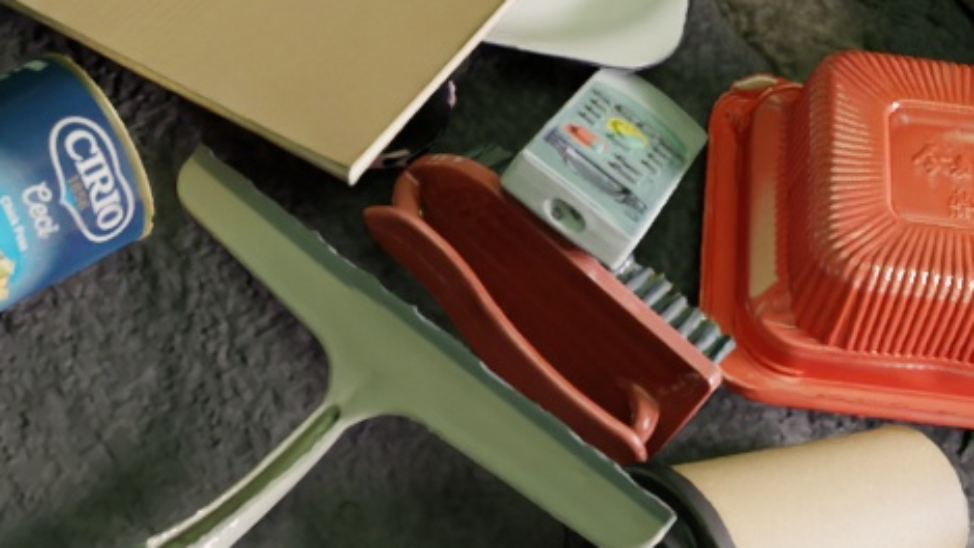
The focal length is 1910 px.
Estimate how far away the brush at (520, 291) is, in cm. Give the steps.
Edges: (393, 185), (683, 427)
Actual size across the view ≈ 14.4 cm
Size in pixels = √((683 - 393)² + (427 - 185)²) = 378 px
Depth = focal length · actual size / size in pixels = 1910 · 14.4 / 378 = 72.8 cm
